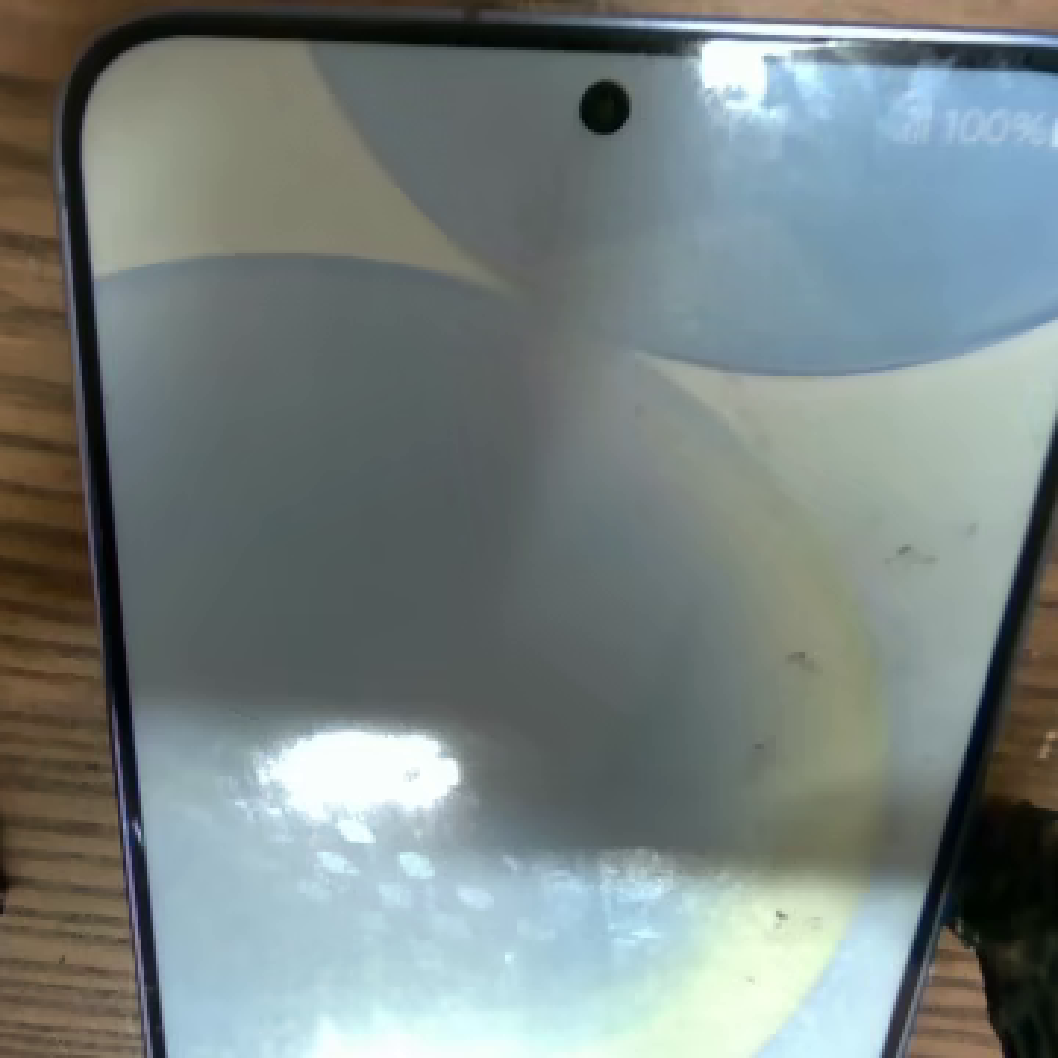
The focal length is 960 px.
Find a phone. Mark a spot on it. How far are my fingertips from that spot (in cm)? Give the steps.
Where the fingertips would meet: pixel (440, 868), depth ≈ 9.5 cm
Phone: pixel (595, 310), depth ≈ 7.4 cm
Forward = object depth − fingertip depth = 7.4 − 9.5 = -2.1 cm
Right of the fingertips ≈ 1.2 cm
Down from the fingertips ≈ -5.1 cm
Total distance = √(forward² + right² + down²) = √((-2.1)² + 1.2² + (-5.1)²) = 5.6 cm
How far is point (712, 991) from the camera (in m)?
0.10
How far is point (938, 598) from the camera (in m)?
0.08
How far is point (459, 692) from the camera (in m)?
0.09
